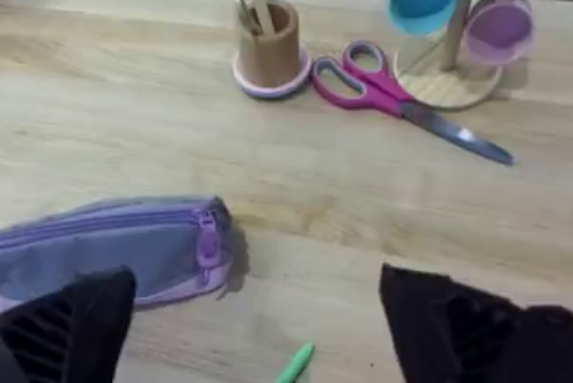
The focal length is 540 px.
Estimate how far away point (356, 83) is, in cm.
51.9
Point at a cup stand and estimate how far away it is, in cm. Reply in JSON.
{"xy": [449, 83], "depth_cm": 50.6}
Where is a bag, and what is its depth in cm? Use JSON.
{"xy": [164, 237], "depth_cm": 39.5}
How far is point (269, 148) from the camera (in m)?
0.512
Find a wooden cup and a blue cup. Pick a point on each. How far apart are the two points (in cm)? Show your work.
Wooden cup: pixel (269, 52), depth ≈ 49.0 cm
Blue cup: pixel (433, 9), depth ≈ 45.6 cm
Gap in the image plane ≈ 13.9 cm
Depth gap = 49.0 - 45.6 = 3.4 cm
Distance = sqrt(gap in the image plane^2 + depth gap^2) = sqrt(13.9^2 + 3.4^2) = 14.3 cm
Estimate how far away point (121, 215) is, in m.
0.390
